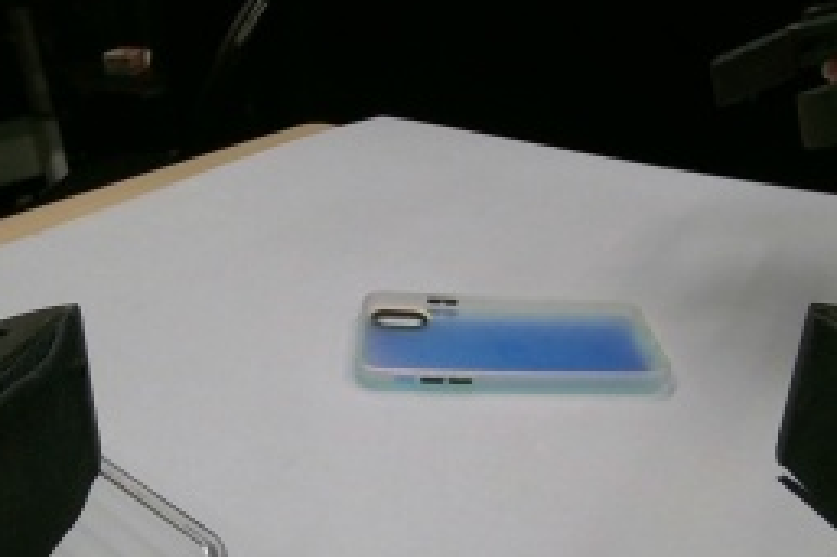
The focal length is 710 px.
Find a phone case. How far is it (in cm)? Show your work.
Position in the image: (444, 340)
Endpoints: (363, 338), (659, 348)
Span in the image = √((659 - 363)² + (348 - 338)²) = 296 px
True span ≈ 14.9 cm
Distance = focal length · true span / span in the image = 710 · 14.9 / 296 = 35.7 cm
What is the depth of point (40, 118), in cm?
166.4
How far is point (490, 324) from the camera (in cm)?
37.7
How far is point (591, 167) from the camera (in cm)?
60.9
